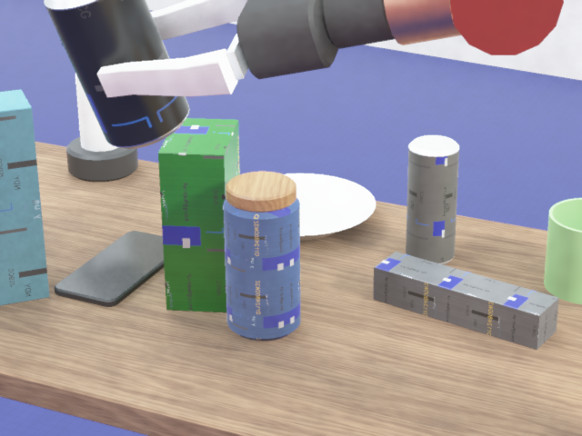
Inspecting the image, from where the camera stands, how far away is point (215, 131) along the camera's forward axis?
4.470 ft

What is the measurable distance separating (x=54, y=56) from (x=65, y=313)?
388.9 centimetres

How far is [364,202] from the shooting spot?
62.29 inches

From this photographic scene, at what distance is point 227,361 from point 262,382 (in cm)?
5.2

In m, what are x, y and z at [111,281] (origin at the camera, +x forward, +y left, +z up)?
(1.427, 0.188, -0.066)

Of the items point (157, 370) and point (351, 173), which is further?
point (351, 173)

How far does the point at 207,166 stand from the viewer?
4.307 ft

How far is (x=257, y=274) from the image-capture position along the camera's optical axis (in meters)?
1.289

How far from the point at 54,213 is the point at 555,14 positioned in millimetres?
886

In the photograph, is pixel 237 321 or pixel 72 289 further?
pixel 72 289

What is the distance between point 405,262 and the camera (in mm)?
1392

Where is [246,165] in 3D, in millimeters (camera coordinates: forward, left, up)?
(4150, 134, 159)

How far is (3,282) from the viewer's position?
1387 millimetres

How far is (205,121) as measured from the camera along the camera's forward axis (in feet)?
4.555

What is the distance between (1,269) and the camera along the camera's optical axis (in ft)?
4.529

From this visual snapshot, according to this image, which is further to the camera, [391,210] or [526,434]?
[391,210]

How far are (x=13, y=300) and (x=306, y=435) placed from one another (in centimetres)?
38.6

